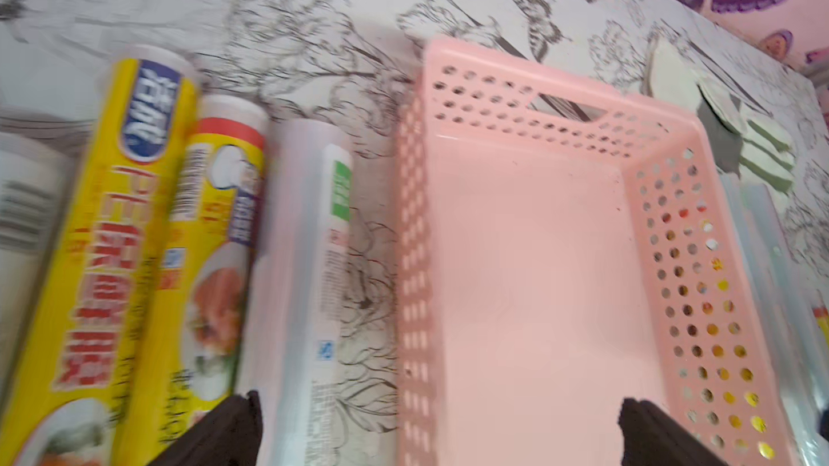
The off-center distance of the white roll seen at <297, 293> from the gripper centerline is 7.3 centimeters left.
From the hand's current position, the pink basket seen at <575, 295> is to the right.
The gripper's remaining advance to be level with the pink basket is 18.5 centimeters.
In the gripper's forward direction, the gap from the tips to the white roll seen at <297, 293> measures 9.1 centimeters.
